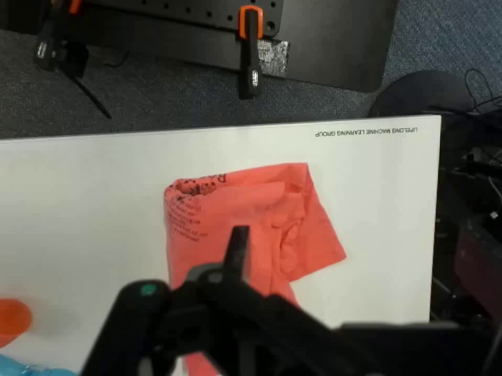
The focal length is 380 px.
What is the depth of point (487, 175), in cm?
116.9
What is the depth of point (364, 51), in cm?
53.8
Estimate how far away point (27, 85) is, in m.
1.128
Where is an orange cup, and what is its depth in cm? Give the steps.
Position in the image: (6, 321)
Endpoints: (2, 346), (5, 297)
Size in pixels = sqrt((5 - 2)^2 + (346 - 297)^2) = 49 px
Physical size ≈ 6.3 cm
Depth = focal length * physical size / size in pixels = 380 * 6.3 / 49 = 48.9 cm
